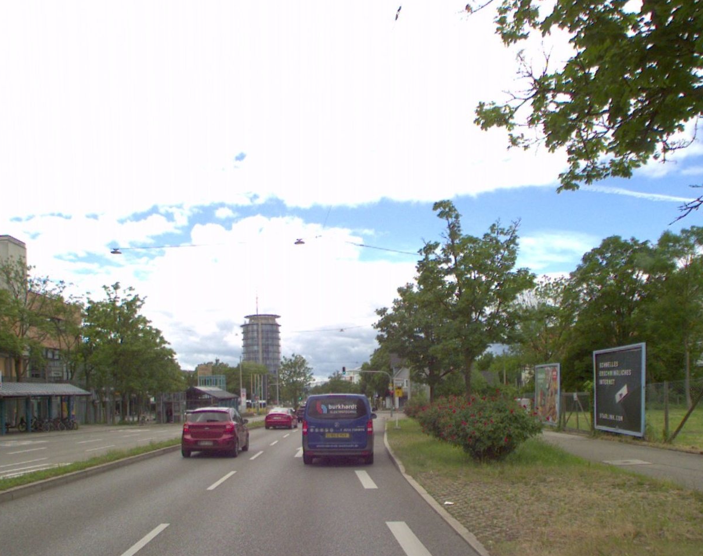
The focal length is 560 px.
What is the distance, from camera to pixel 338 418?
13.6 metres

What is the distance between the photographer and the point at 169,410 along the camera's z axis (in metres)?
60.9

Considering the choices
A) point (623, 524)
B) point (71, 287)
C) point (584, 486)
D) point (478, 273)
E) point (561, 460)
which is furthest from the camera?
point (71, 287)

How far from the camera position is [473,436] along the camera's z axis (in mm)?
12330

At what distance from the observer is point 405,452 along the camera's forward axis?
16.0 meters

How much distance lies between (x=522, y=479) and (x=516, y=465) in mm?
1530

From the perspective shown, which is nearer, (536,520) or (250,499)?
(536,520)

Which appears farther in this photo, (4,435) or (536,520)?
(4,435)

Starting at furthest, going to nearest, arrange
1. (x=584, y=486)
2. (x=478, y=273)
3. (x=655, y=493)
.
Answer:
1. (x=478, y=273)
2. (x=584, y=486)
3. (x=655, y=493)

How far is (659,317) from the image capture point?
44.8 meters

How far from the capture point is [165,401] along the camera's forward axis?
197ft

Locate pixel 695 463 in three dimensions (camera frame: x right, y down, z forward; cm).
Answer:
(724, 388, 1195)

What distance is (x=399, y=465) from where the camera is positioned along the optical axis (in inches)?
507

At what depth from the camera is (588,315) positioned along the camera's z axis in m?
52.7

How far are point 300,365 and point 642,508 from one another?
2339 inches

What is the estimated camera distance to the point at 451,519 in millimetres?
7052

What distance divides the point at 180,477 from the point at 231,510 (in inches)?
164

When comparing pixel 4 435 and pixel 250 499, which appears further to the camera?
pixel 4 435

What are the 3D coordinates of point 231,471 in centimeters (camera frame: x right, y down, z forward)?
(-288, 451, 1268)

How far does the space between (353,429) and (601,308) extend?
149ft

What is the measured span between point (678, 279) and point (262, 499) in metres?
43.1

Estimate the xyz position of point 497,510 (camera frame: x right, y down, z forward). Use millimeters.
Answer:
(2037, 3178, 7549)

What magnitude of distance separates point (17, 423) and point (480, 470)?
147 feet
